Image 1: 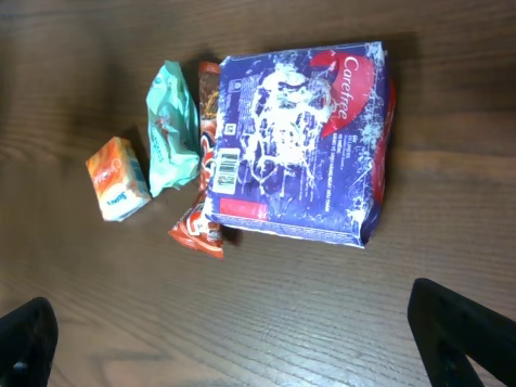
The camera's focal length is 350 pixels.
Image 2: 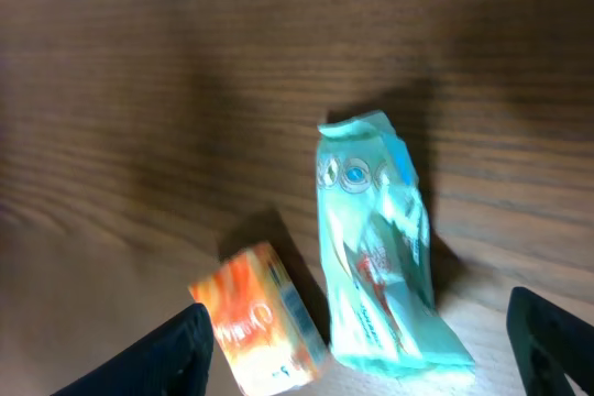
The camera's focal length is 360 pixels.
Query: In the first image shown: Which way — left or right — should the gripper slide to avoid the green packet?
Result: right
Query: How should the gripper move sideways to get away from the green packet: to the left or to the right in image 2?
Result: left
